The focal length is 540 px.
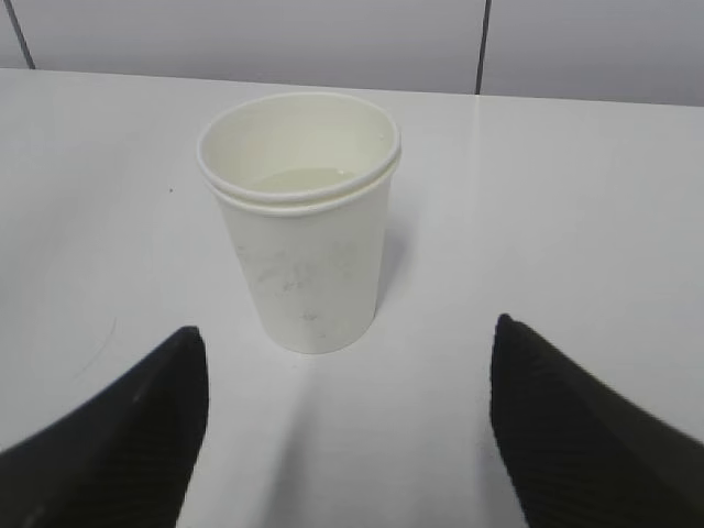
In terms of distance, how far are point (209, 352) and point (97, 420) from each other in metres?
0.155

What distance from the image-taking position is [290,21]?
1.480 ft

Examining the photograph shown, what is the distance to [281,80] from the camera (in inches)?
19.20

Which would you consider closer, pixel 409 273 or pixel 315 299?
pixel 315 299

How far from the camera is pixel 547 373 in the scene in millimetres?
95

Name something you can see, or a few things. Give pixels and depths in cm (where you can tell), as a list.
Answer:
- cup (303, 253): 18.2 cm
- little water (298, 179)

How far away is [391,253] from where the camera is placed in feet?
0.917

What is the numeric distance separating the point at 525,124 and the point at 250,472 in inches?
11.62

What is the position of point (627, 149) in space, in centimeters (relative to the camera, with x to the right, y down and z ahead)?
(17.5, -6.1, 34.9)

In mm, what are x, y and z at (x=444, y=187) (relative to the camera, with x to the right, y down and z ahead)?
(54, -34, 325)

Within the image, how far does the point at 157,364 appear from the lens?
0.323 ft

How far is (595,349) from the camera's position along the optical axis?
0.742ft

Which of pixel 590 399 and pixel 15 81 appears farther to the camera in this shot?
pixel 15 81

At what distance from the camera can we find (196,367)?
111mm

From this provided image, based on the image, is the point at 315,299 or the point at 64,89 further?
the point at 64,89

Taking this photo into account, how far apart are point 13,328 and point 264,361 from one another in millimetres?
120

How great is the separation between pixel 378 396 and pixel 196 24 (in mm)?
384

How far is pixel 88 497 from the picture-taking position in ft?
0.224
